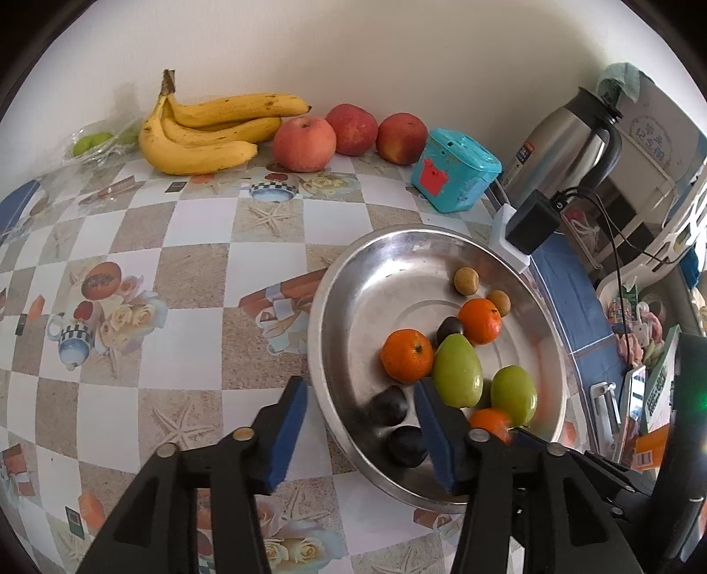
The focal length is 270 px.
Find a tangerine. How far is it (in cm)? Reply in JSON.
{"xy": [406, 353], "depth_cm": 17.4}
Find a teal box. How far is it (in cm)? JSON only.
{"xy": [453, 172], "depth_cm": 26.1}
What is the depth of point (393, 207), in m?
0.288
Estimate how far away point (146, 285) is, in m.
0.173
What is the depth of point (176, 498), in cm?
4.7
